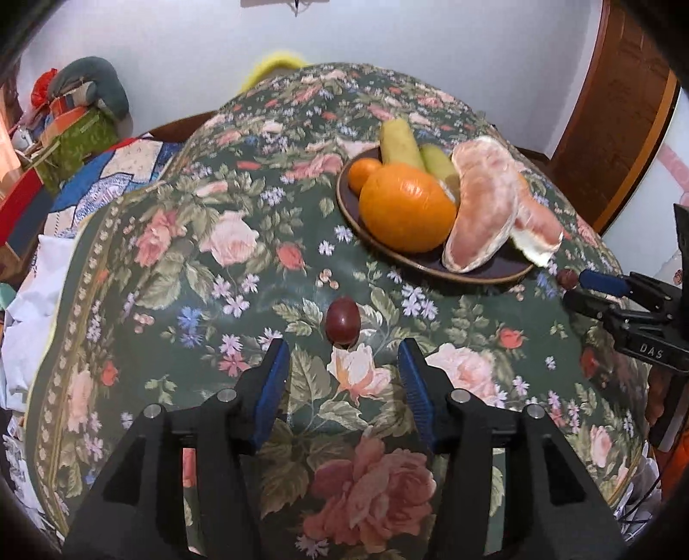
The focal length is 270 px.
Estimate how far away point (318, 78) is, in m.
0.420
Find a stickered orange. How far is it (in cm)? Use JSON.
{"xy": [405, 209], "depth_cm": 14.6}
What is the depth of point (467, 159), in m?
0.162
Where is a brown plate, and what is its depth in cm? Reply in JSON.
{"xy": [508, 265], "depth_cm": 17.3}
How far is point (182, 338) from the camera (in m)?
0.125
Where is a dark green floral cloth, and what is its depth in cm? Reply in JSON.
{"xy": [233, 253], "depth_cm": 16.9}
